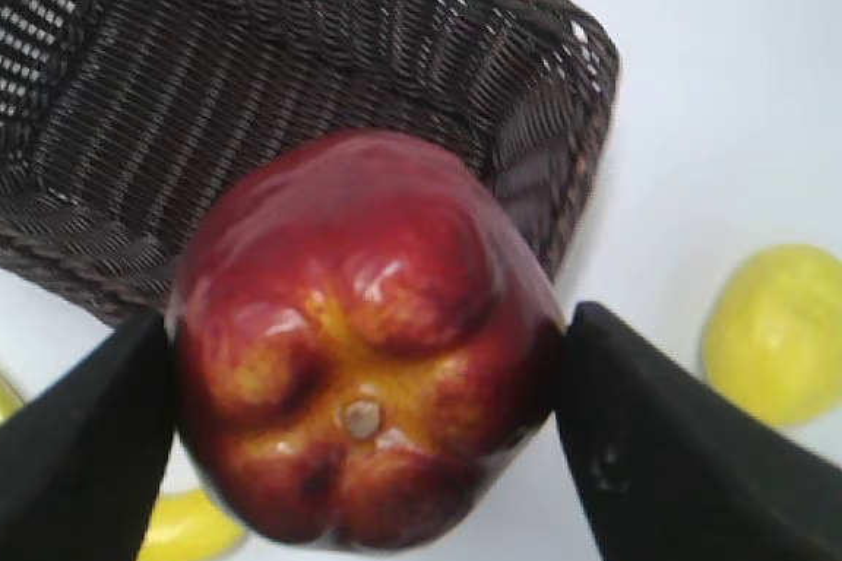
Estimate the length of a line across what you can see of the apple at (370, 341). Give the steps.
Physical size ≈ 5.5 cm
Edges: (179, 341), (550, 341)
Apparent size = 550 - 179 = 371 px
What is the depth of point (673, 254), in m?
0.34
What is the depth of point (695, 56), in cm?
35.4
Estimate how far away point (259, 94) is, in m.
0.38
